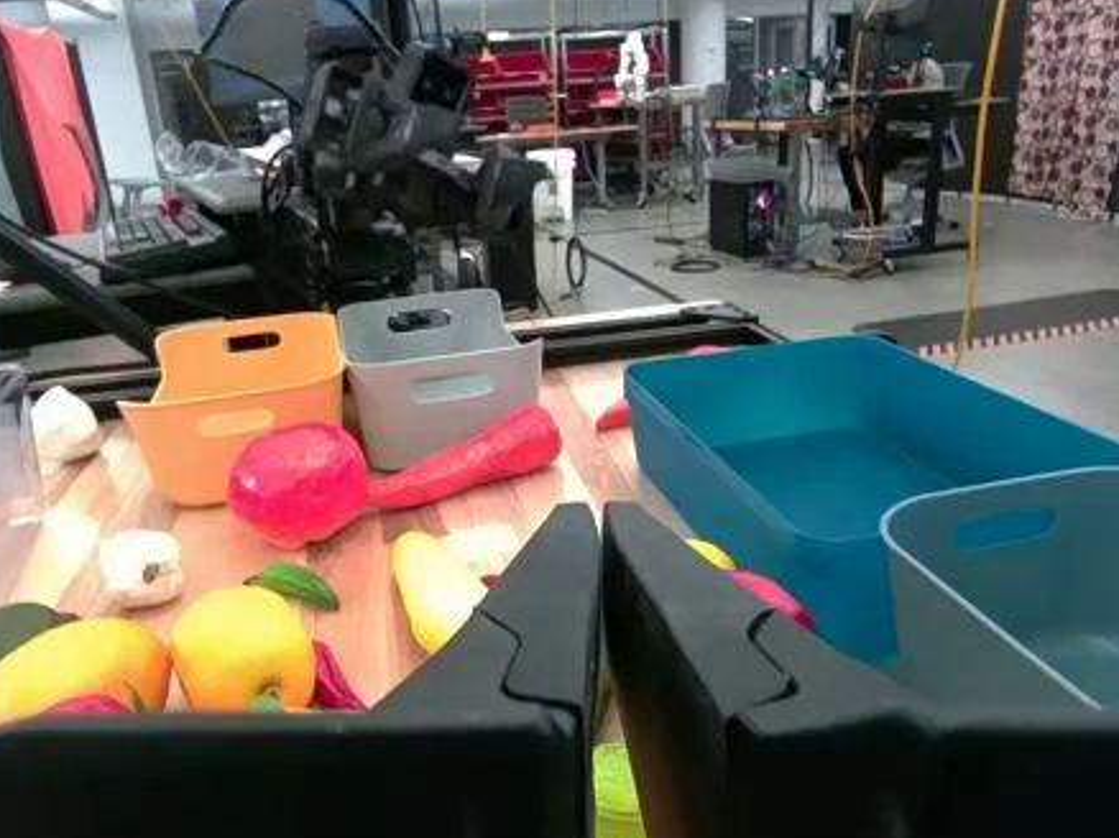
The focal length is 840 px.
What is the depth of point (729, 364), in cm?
57.6
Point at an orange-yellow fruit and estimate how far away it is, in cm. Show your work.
Pixel: (243, 652)
Edge pixels: (172, 647), (312, 647)
Apparent size = 312 - 172 = 140 px
Physical size ≈ 5.4 cm
Distance from the camera = focal length * physical size / apparent size = 840 * 5.4 / 140 = 32.4 cm
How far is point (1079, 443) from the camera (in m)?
0.418
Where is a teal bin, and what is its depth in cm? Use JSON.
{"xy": [806, 433], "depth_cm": 60.0}
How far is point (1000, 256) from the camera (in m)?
5.034
